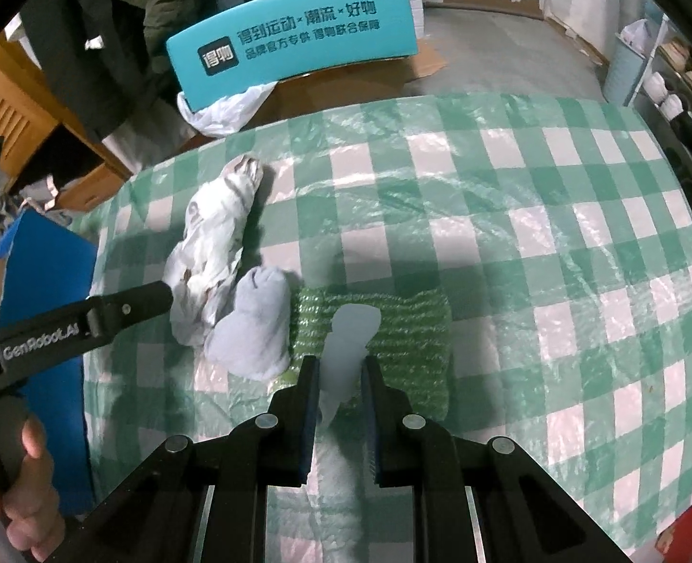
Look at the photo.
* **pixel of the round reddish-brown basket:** no round reddish-brown basket visible
* **point column 455, row 56 vs point column 395, row 266 closest:** point column 395, row 266
* **depth of the checked cloth @ column 520, row 231 (millimeters):** 177
* **Distance (point column 422, row 51, point column 466, row 93) (millimeters):** 382
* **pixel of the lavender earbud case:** not in view
